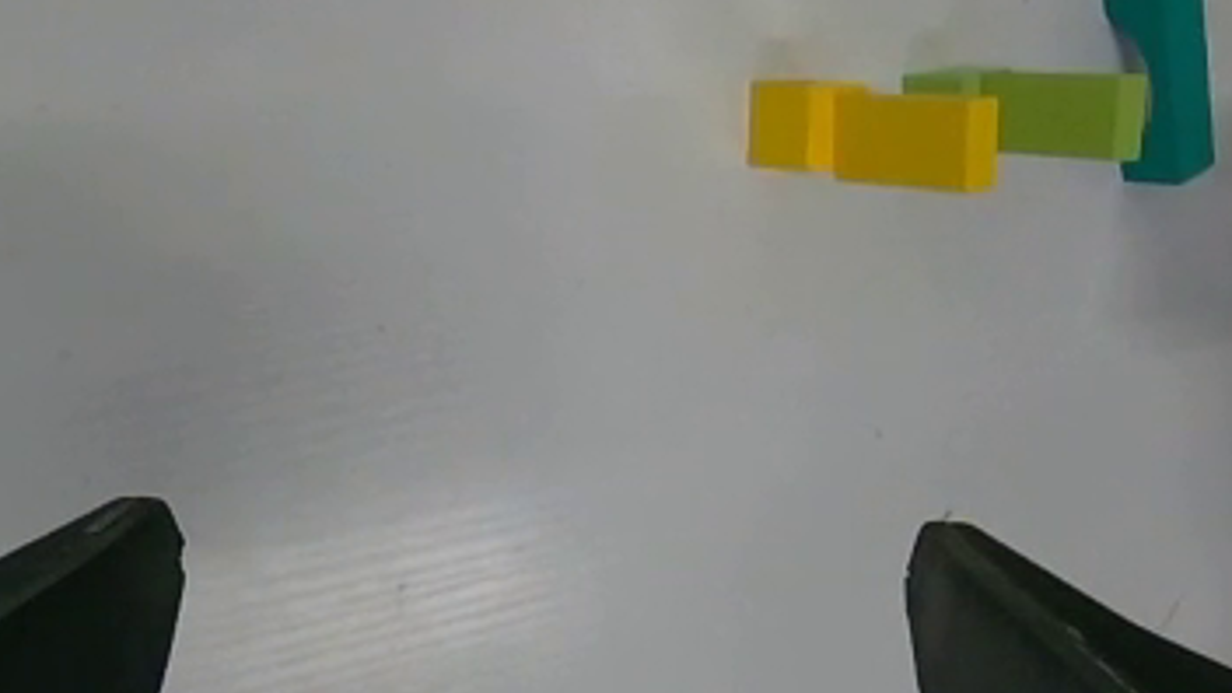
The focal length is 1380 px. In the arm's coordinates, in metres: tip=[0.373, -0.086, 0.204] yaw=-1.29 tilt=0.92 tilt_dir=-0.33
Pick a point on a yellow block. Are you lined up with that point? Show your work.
Yellow block: at (873, 131)
Spot straight below the gripper: (46, 337)
Error right in the image ≈ 0.216 m
Error up in the image ≈ 0.046 m
Image right, in the arm's axes = (cos(yaw), sin(yaw)) = (cos(-1.29), sin(-1.29)) = (0.277, -0.961)
Image up, in the arm's axes = (-sin(yaw), cos(yaw)) = (0.961, 0.277)
Move = error right × image right + error up × image up = 0.216 × (0.277, -0.961) + 0.046 × (0.961, 0.277) = (0.104, -0.195) m
Goal = tip + move = (0.373, -0.086) + (0.104, -0.195) = (0.477, -0.281) m
Distance to move = √(0.104² + (-0.195)²) = 0.221 m
Lined up (within 0.02 m)? 0.221 ≥ 0.02, so no
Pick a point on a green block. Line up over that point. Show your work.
Green block: at (1037, 106)
Spot straight below the gripper: (46, 337)
Error right in the image ≈ 0.282 m
Error up in the image ≈ 0.054 m
Image right, in the arm's axes = (cos(yaw), sin(yaw)) = (cos(-1.29), sin(-1.29)) = (0.277, -0.961)
Image up, in the arm's axes = (-sin(yaw), cos(yaw)) = (0.961, 0.277)
Move = error right × image right + error up × image up = 0.282 × (0.277, -0.961) + 0.054 × (0.961, 0.277) = (0.130, -0.256) m
Goal = tip + move = (0.373, -0.086) + (0.130, -0.256) = (0.503, -0.342) m
Distance to move = √(0.130² + (-0.256)²) = 0.287 m
Lined up before moving (within 0.02 m)? 0.287 ≥ 0.02, so no
